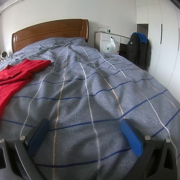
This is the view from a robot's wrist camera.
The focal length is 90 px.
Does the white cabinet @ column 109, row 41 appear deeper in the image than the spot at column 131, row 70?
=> Yes.
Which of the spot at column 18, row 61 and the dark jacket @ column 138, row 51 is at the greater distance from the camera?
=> I think the dark jacket @ column 138, row 51.
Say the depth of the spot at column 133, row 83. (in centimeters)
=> Somewhere near 14.5 cm.
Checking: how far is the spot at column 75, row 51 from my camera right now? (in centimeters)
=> Maybe 39.3 cm.
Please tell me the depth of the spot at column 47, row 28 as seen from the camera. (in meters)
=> The spot at column 47, row 28 sits about 1.169 m away.
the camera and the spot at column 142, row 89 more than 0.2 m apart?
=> No.
